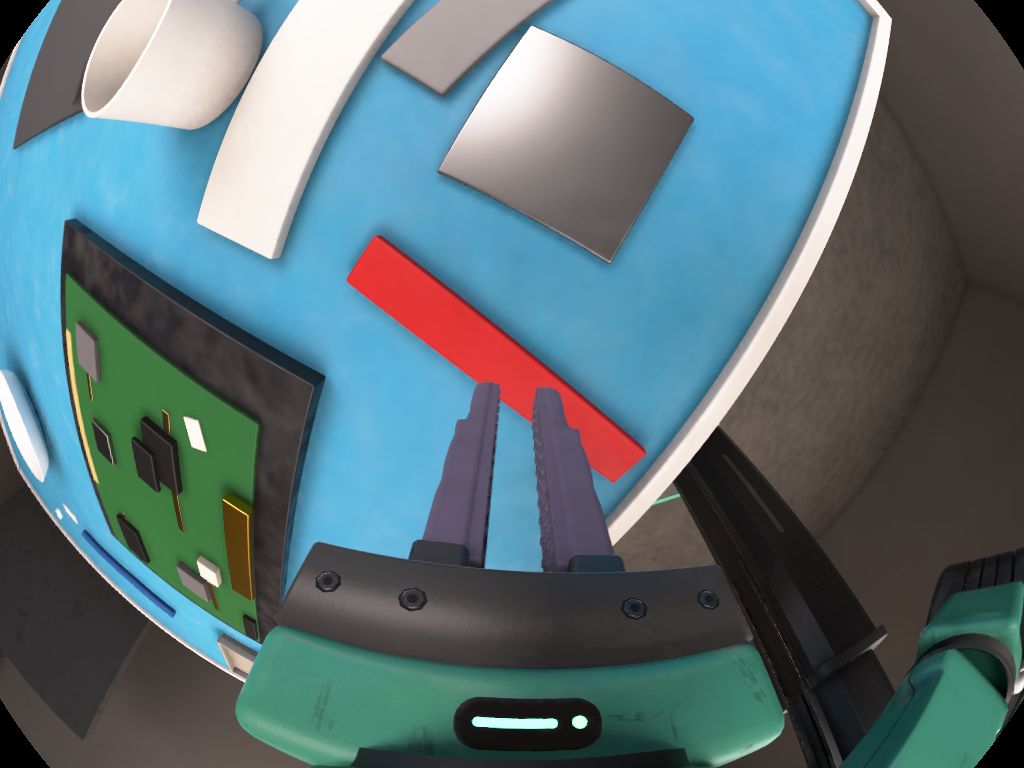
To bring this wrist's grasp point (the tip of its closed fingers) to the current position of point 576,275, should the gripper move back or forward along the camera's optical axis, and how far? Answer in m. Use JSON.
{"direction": "forward", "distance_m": 0.029}

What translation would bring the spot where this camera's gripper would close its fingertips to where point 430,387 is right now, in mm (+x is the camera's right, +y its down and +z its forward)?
(-53, -6, 57)

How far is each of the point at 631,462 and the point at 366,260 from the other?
21.1 centimetres

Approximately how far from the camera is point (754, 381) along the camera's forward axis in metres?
0.999

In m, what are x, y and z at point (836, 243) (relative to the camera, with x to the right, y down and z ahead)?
(1.087, -0.470, 0.801)

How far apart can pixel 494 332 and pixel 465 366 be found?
1.04 inches

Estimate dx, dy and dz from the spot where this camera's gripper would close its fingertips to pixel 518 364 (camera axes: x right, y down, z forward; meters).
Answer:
(0.002, -0.019, 0.040)

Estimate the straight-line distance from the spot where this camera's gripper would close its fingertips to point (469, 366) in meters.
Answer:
0.052

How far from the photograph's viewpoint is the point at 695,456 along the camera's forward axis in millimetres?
601

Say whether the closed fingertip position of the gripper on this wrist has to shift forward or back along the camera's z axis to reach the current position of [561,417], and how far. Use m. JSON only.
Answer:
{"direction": "back", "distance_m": 0.030}

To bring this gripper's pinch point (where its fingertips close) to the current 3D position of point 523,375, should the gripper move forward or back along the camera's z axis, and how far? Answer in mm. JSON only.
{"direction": "forward", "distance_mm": 42}

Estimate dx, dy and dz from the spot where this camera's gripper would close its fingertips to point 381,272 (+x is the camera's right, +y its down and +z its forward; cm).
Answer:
(-7.5, -7.0, 1.9)

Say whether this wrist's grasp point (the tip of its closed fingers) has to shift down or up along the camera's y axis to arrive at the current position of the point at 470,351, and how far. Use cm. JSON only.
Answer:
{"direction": "up", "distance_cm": 2.7}

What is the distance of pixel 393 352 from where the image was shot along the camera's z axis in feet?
0.707

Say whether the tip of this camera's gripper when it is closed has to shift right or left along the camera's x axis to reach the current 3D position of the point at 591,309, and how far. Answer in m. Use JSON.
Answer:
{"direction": "right", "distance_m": 0.044}

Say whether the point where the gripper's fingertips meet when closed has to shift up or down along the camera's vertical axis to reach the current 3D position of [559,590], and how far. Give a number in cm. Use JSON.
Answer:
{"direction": "down", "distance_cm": 2.7}

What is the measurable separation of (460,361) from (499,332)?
0.028 m

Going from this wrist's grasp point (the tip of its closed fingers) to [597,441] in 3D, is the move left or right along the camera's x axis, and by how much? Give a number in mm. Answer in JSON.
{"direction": "right", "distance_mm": 53}

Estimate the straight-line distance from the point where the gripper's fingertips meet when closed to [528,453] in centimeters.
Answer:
8.6

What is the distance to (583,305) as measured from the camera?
0.669 ft
